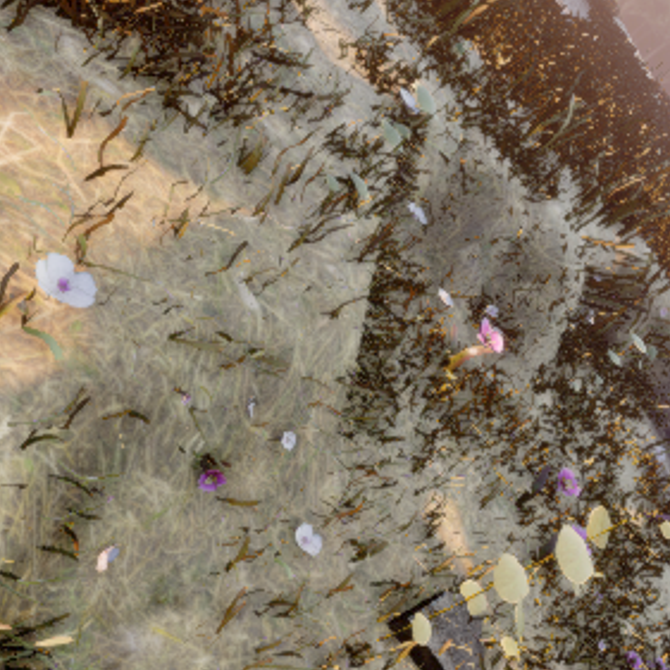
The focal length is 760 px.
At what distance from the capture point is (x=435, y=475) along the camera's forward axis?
717cm

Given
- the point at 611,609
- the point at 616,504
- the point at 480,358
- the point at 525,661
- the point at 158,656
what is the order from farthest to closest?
1. the point at 616,504
2. the point at 480,358
3. the point at 611,609
4. the point at 525,661
5. the point at 158,656

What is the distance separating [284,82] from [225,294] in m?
2.86

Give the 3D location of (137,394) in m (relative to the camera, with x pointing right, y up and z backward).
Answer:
(-1.01, -0.34, -4.15)

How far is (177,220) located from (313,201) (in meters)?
1.78

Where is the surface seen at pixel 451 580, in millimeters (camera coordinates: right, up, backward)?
(1035, -2180, -6430)

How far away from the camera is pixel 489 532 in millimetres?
7299

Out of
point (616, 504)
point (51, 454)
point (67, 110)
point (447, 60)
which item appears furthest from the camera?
point (447, 60)

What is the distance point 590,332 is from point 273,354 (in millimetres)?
8815

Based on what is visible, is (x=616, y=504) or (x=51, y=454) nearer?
(x=51, y=454)

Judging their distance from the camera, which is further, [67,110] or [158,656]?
[67,110]

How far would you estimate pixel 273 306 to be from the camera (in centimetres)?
493

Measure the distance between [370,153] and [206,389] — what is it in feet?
9.82

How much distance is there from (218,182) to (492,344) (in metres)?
3.74

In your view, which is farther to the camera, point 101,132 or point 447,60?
point 447,60

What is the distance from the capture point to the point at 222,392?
15.1 ft

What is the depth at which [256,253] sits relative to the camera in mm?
5075

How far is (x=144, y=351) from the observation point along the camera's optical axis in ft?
13.6

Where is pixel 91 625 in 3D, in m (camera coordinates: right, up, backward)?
(-1.30, -1.59, -4.11)

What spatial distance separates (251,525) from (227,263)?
174cm

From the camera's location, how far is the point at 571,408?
389 inches

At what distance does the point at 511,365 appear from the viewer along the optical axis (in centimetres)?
993

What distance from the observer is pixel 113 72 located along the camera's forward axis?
16.8 ft
